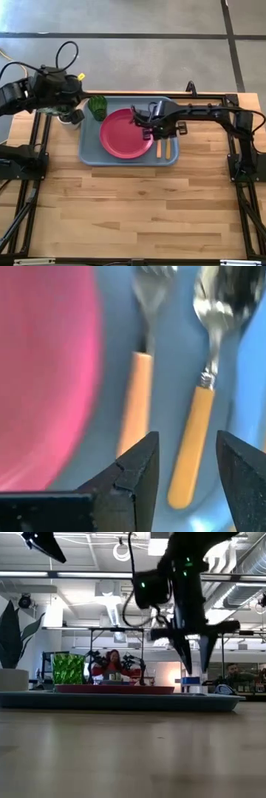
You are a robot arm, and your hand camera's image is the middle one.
Operator: Would the tool's pointing direction hit within 0.4 in of the spoon at pixel (211, 377)?
Robot: No
Operator: Distance of the fork at pixel (137, 385) from the lens? Measure in inches.
Robot: 5.9
Operator: From this vantage point, how far off is the spoon at pixel (211, 377)? Measure in inches.
Robot: 6.5
Operator: how far left or right do the fingers have to go to be in line with the fork at pixel (137, 385)
Measure in inches. Use signs: + is right.
Robot: -1.2
